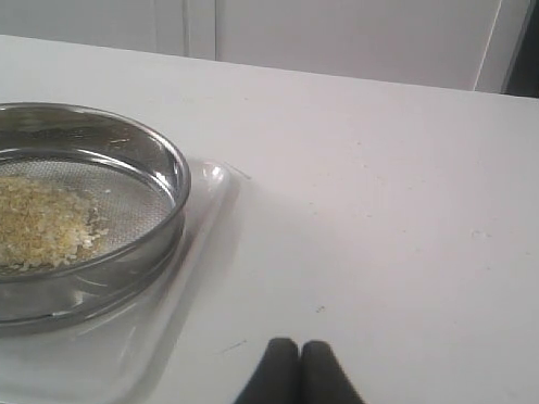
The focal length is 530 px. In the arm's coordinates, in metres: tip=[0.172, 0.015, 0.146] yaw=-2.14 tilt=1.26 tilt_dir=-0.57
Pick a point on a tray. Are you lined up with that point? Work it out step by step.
Tray: pixel (75, 369)
Going straight down, the gripper lands: below the picture
Offset right in the picture ≈ -0.115 m
Offset up in the picture ≈ 0.114 m
Picture right, in the arm's axes = (cos(yaw), sin(yaw)) = (cos(-2.14), sin(-2.14)) = (-0.539, -0.842)
Picture up, in the arm's axes = (-sin(yaw), cos(yaw)) = (0.842, -0.539)
Move = offset right × picture right + offset up × picture up = -0.115 × (-0.539, -0.842) + 0.114 × (0.842, -0.539) = (0.158, 0.035) m
Target = tip + move = (0.172, 0.015) + (0.158, 0.035) = (0.330, 0.050) m
Distance to move = √(0.158² + 0.035²) = 0.162 m
Lined up (within 0.02 m)? 0.162 ≥ 0.02, so no
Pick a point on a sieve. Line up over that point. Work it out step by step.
Sieve: pixel (97, 154)
Going straight down, the gripper lands: below the picture
Offset right in the picture ≈ -0.155 m
Offset up in the picture ≈ 0.306 m
Picture right, in the arm's axes = (cos(yaw), sin(yaw)) = (cos(-2.14), sin(-2.14)) = (-0.539, -0.842)
Picture up, in the arm's axes = (-sin(yaw), cos(yaw)) = (0.842, -0.539)
Move = offset right × picture right + offset up × picture up = -0.155 × (-0.539, -0.842) + 0.306 × (0.842, -0.539) = (0.341, -0.034) m
Target = tip + move = (0.172, 0.015) + (0.341, -0.034) = (0.513, -0.019) m
Distance to move = √(0.341² + (-0.034)²) = 0.343 m
Lined up before moving (within 0.02 m)? 0.343 ≥ 0.02, so no
